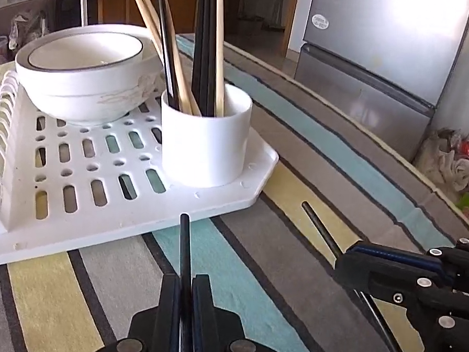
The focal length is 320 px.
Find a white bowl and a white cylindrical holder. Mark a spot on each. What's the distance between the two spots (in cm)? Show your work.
White bowl: at (85, 76), depth ≈ 23.8 cm
White cylindrical holder: at (204, 152), depth ≈ 22.6 cm
Gap in the image plane ≈ 11.6 cm
Depth gap = 23.8 - 22.6 = 1.2 cm
Straight-line distance = √(gap in the image plane² + depth gap²) = √(11.6² + 1.2²) = 11.7 cm
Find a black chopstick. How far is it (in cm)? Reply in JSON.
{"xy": [169, 66], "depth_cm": 23.1}
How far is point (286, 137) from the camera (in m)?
0.34
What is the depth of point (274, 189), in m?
0.27
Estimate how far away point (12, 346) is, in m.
0.15
